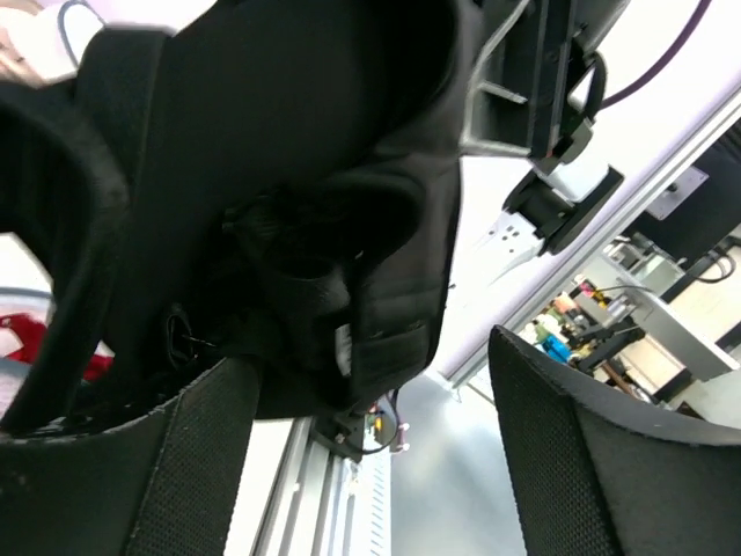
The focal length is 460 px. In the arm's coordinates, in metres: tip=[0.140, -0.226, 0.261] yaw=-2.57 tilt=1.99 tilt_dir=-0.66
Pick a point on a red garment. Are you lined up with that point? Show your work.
Red garment: at (29, 330)
Where the gripper would land if lowered vertically: (371, 336)
Error right in the picture ~ -0.134 m
Error up in the picture ~ 0.108 m
Picture right, in the arm's axes = (cos(yaw), sin(yaw)) = (cos(-2.57), sin(-2.57)) = (-0.841, -0.541)
Picture up, in the arm's axes = (-sin(yaw), cos(yaw)) = (0.541, -0.841)
Move = error right * picture right + error up * picture up = -0.134 * (-0.841, -0.541) + 0.108 * (0.541, -0.841) = (0.171, -0.018) m
Goal = tip + move = (0.140, -0.226) + (0.171, -0.018) = (0.311, -0.244) m
Distance to move = sqrt(0.171**2 + (-0.018)**2) = 0.172 m
Lined up (within 0.02 m)? 0.172 >= 0.02, so no
